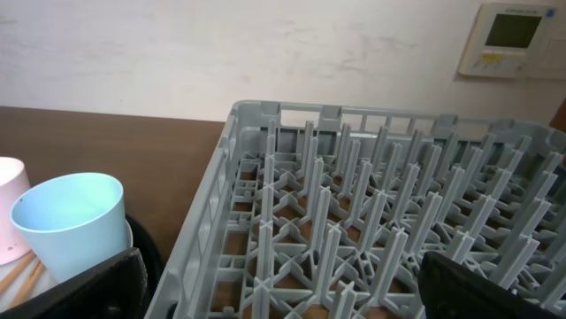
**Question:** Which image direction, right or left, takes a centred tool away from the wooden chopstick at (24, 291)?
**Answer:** right

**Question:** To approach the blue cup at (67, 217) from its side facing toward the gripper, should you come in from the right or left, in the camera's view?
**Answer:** right

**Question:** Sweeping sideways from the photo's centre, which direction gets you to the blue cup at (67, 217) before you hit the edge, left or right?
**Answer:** left

